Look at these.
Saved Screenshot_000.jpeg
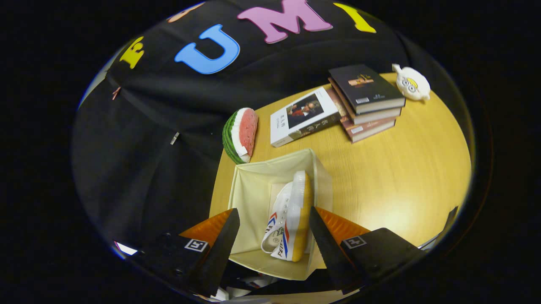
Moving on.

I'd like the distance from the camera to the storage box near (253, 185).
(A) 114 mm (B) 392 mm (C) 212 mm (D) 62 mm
B
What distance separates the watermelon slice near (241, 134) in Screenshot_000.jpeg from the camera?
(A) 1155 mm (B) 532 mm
B
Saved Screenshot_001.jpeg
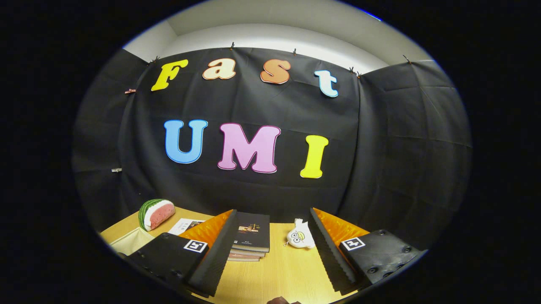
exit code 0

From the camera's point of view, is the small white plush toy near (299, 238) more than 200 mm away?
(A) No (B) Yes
B
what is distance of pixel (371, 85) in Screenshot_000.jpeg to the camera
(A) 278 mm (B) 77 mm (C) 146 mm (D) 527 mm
A
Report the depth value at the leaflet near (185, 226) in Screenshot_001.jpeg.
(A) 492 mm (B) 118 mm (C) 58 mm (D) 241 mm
A
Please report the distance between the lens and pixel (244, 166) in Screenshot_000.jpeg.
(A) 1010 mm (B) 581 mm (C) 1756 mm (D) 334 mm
D
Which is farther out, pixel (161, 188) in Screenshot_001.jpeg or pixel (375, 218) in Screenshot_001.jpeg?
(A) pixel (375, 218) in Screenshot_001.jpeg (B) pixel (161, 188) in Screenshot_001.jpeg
B
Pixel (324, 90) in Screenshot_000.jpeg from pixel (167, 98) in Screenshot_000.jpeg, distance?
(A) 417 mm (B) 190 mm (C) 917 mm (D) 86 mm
C
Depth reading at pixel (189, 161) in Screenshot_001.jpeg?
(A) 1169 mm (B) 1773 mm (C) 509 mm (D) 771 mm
D
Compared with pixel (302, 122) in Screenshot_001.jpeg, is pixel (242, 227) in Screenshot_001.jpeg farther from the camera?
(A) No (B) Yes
A
